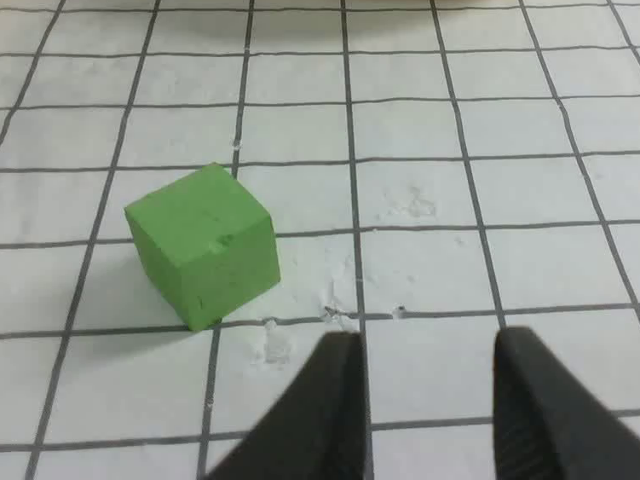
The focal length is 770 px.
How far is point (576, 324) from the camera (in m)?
0.262
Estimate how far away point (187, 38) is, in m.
0.381
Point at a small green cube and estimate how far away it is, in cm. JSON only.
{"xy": [204, 253], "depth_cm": 23.6}
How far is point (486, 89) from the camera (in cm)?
35.5
